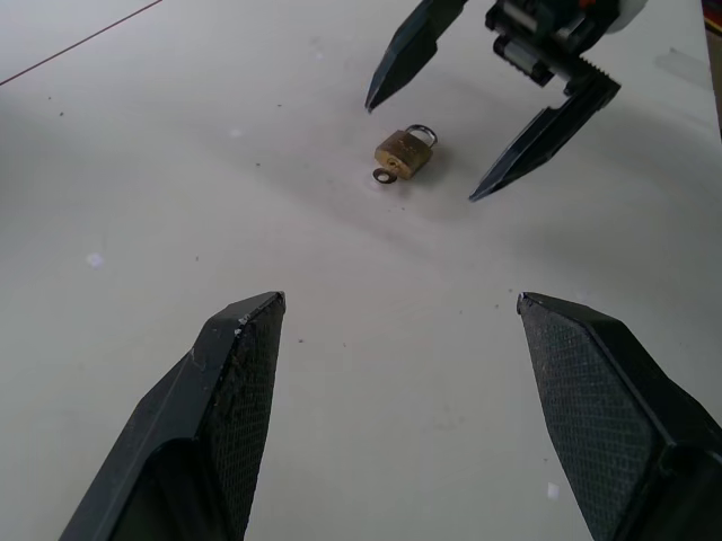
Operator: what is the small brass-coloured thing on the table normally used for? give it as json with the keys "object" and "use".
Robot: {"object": "padlock", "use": "locking things shut, like doors, lockers or boxes"}
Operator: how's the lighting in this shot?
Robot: it's fairly dim and soft, with the pale surface looking greyish and only faint shadows.
Operator: Tell me how wide the padlock at 406,153 is. Use centimetres. Number only.
Robot: 2.4
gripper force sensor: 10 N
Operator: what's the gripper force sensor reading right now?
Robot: 10 N
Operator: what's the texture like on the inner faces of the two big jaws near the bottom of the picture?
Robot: they're covered in a fine, grid-like bumpy texture.
